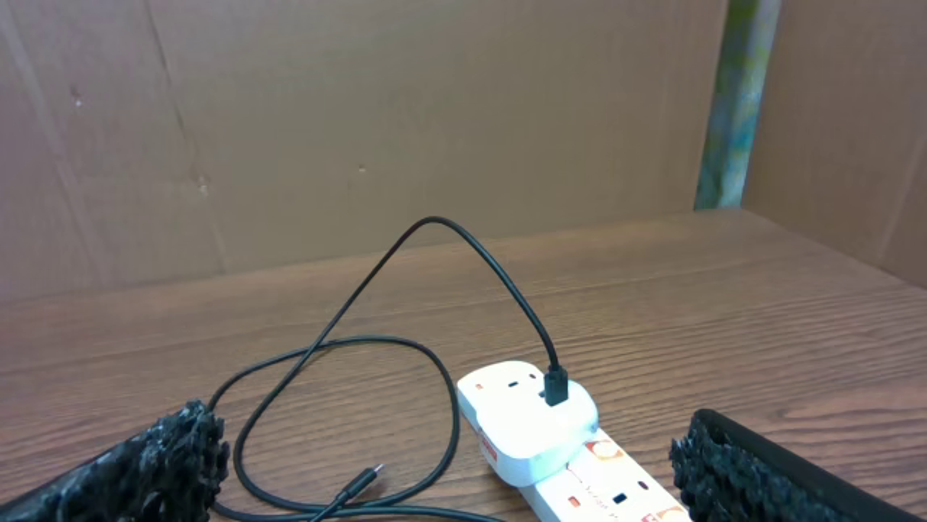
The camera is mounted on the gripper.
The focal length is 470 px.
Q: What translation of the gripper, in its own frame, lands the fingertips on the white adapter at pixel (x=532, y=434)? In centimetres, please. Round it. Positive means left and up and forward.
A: [-4, -13, +13]
